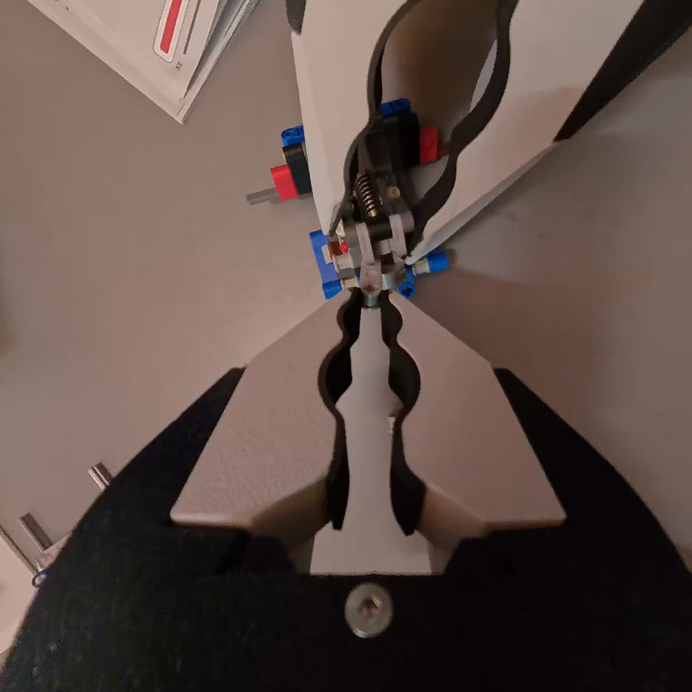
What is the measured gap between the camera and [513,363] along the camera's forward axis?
187 millimetres

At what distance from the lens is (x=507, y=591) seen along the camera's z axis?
51 millimetres

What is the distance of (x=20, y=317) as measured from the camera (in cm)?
23.0

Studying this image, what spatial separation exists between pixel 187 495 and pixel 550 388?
171 millimetres

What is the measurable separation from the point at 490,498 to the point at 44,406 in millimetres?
256

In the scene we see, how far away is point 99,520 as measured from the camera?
68mm

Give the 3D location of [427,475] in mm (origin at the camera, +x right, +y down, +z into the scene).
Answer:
(15, 23, 71)

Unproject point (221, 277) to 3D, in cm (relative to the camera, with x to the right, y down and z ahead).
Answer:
(-6.2, -3.5, 20.7)

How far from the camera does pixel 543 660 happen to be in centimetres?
4.5

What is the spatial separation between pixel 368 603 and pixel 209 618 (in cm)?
2.0

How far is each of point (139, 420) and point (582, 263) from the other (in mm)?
240

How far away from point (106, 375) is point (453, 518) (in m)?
0.218

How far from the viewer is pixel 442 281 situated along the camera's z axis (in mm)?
188

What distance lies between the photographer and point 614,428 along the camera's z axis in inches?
7.21

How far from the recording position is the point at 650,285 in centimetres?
17.1

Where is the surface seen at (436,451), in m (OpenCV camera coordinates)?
(0.018, 0.020, 0.075)

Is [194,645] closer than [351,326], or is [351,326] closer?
[194,645]

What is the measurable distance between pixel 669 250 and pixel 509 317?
0.246ft

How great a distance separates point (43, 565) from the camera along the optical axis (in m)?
0.233
